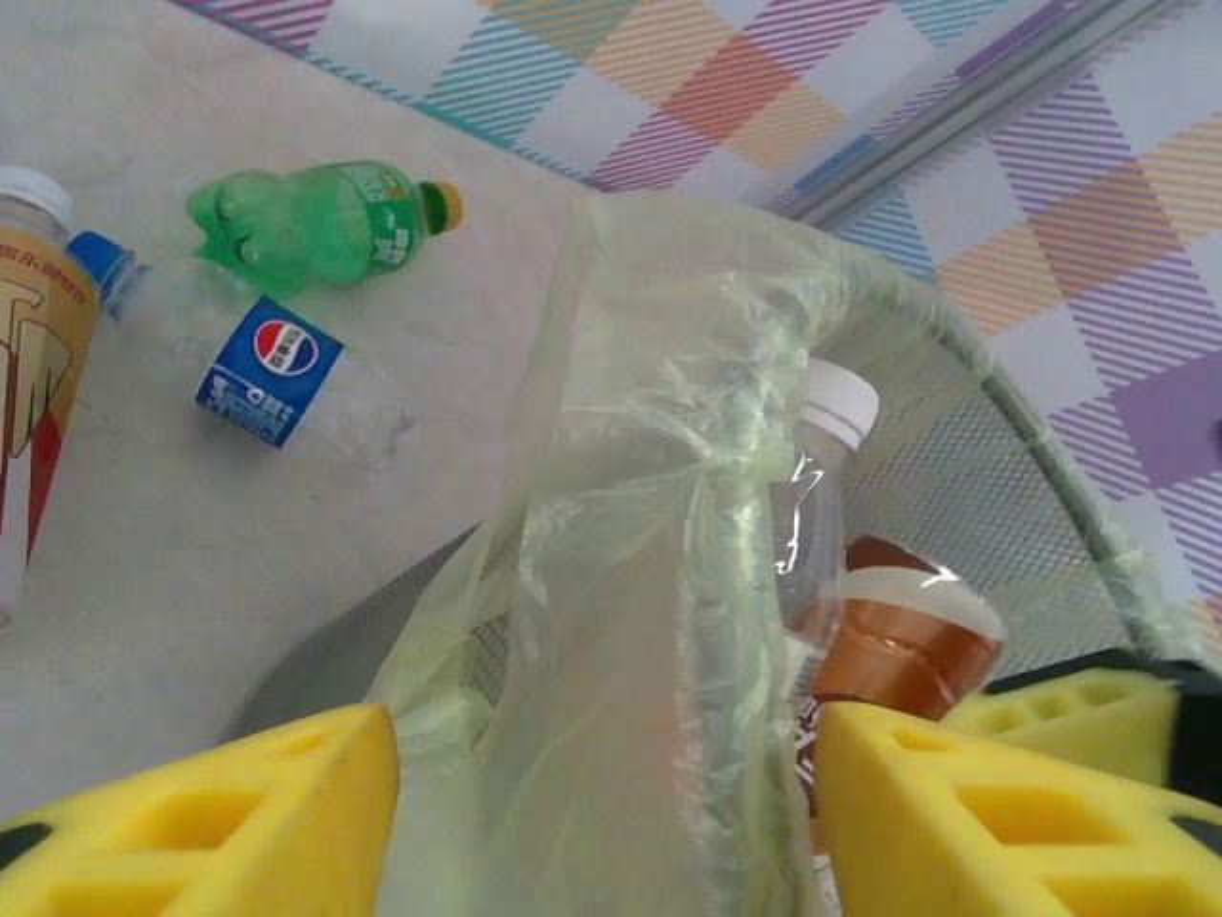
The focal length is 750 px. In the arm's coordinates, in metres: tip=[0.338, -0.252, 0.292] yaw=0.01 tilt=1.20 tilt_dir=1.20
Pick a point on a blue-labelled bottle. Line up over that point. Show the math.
Blue-labelled bottle: pixel (268, 362)
Spot straight below the gripper: (60, 881)
Gap right in the picture: about -0.003 m
Gap up in the picture: about 0.191 m
Picture right, in the arm's axes = (cos(yaw), sin(yaw)) = (cos(0.01), sin(0.01)) = (1.000, 0.010)
Picture up, in the arm's axes = (-sin(yaw), cos(yaw)) = (-0.010, 1.000)
Move = gap right * picture right + gap up * picture up = -0.003 * (1.000, 0.010) + 0.191 * (-0.010, 1.000) = (-0.005, 0.191) m
New position = tip + move = (0.338, -0.252) + (-0.005, 0.191) = (0.333, -0.061) m
Distance to move = sqrt((-0.005)^2 + 0.191^2) = 0.191 m
Lined up before the move (within 0.02 m)? 0.191 >= 0.02, so no
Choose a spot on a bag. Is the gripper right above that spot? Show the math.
Bag: pixel (631, 631)
Spot straight below the gripper: (60, 881)
Gap right in the picture: about 0.008 m
Gap up in the picture: about 0.018 m
Picture right, in the arm's axes = (cos(yaw), sin(yaw)) = (cos(0.01), sin(0.01)) = (1.000, 0.010)
Picture up, in the arm's axes = (-sin(yaw), cos(yaw)) = (-0.010, 1.000)
Move = gap right * picture right + gap up * picture up = 0.008 * (1.000, 0.010) + 0.018 * (-0.010, 1.000) = (0.008, 0.018) m
New position = tip + move = (0.338, -0.252) + (0.008, 0.018) = (0.346, -0.234) m
Distance to move = sqrt(0.008^2 + 0.018^2) = 0.01970 m
Lined up (within 0.02 m)? 0.01970 < 0.02, so yes
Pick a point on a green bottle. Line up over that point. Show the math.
Green bottle: pixel (314, 220)
Spot straight below the gripper: (60, 881)
Gap right in the picture: about -0.003 m
Gap up in the picture: about 0.280 m
Picture right, in the arm's axes = (cos(yaw), sin(yaw)) = (cos(0.01), sin(0.01)) = (1.000, 0.010)
Picture up, in the arm's axes = (-sin(yaw), cos(yaw)) = (-0.010, 1.000)
Move = gap right * picture right + gap up * picture up = -0.003 * (1.000, 0.010) + 0.280 * (-0.010, 1.000) = (-0.006, 0.280) m
New position = tip + move = (0.338, -0.252) + (-0.006, 0.280) = (0.332, 0.028) m
Distance to move = sqrt((-0.006)^2 + 0.280^2) = 0.280 m
Lined up before the move (within 0.02 m)? 0.280 >= 0.02, so no
